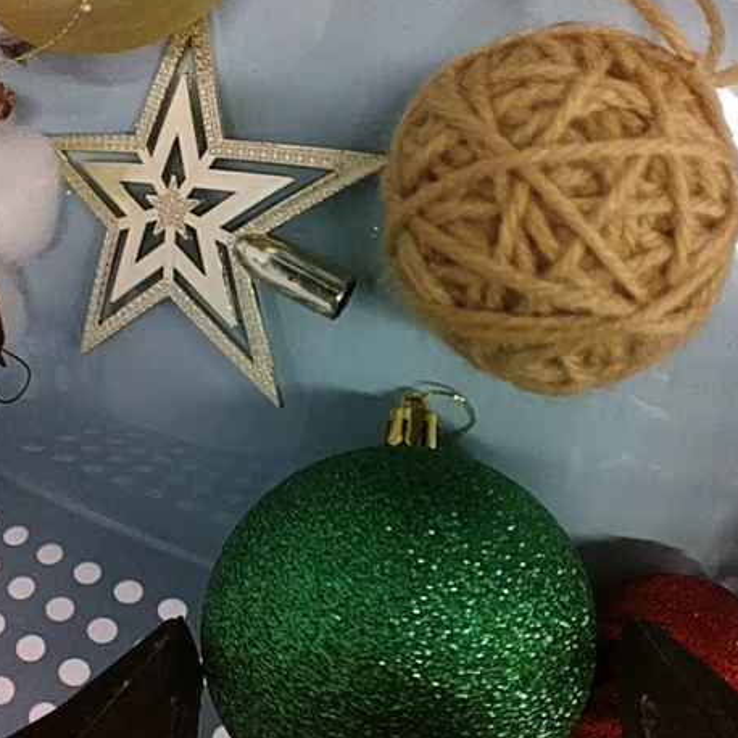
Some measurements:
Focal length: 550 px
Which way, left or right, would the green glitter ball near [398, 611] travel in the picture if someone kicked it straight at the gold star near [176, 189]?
left

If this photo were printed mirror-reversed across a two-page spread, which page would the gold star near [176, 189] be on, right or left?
right

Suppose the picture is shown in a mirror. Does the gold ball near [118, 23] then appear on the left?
no

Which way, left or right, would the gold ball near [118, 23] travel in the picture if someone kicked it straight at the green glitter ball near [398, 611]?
right

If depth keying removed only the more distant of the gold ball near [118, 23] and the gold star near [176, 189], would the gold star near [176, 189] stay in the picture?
no

